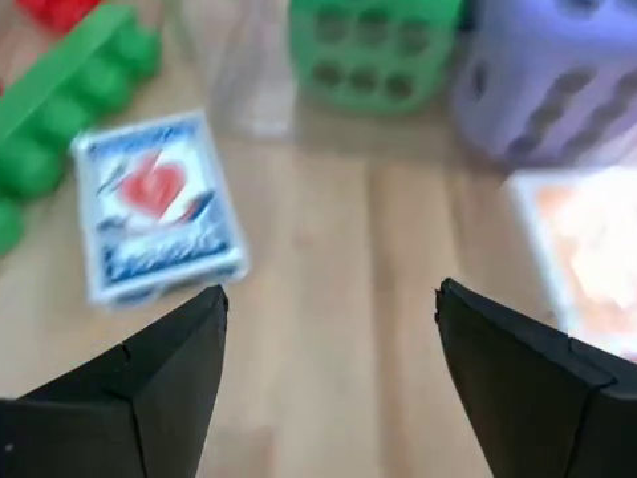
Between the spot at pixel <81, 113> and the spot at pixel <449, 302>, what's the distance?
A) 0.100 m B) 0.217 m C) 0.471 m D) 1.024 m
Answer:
B
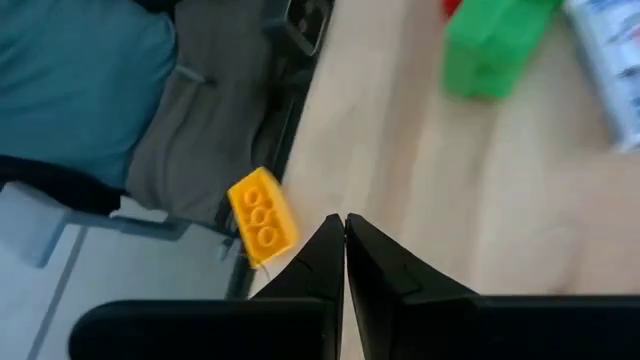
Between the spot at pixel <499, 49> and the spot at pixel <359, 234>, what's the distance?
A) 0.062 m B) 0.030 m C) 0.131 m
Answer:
C
